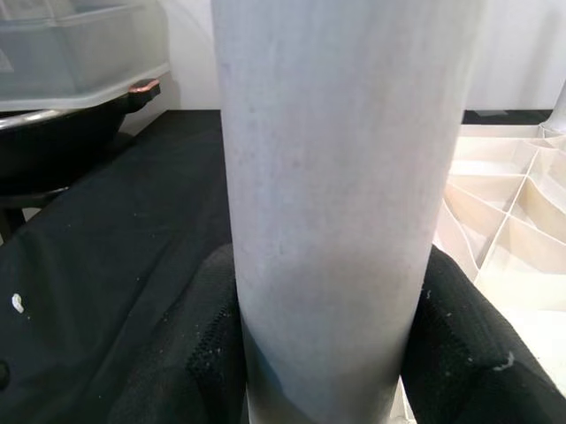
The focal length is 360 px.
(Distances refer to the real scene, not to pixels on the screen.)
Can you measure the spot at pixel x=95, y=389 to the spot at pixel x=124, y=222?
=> 183 mm.
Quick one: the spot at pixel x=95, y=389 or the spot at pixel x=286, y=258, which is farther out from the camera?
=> The spot at pixel x=95, y=389.
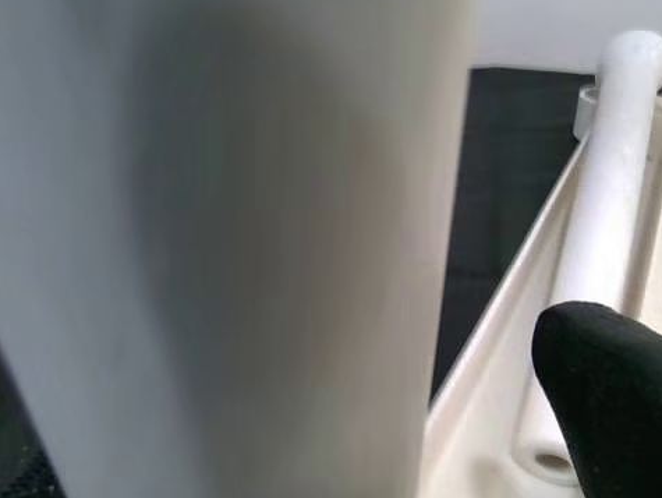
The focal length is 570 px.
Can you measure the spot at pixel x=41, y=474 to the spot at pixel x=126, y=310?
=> 25 mm.
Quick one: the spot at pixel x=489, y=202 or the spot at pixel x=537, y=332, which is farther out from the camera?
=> The spot at pixel x=489, y=202.
